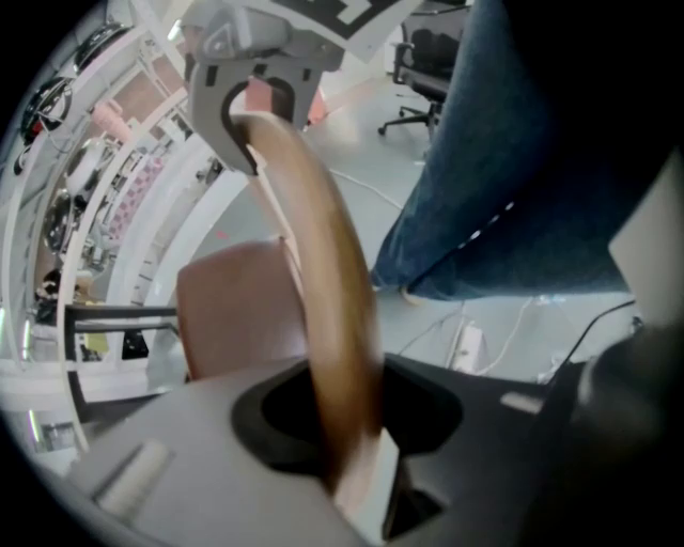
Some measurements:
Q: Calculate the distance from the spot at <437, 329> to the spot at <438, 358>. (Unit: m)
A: 0.134 metres.
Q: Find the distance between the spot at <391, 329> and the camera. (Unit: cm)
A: 67.6 centimetres.
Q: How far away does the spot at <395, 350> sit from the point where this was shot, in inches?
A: 25.8 inches.
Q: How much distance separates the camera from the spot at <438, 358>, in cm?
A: 61.6 centimetres.
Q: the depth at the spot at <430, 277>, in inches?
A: 15.5 inches.
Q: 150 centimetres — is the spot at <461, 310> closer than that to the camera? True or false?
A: True.
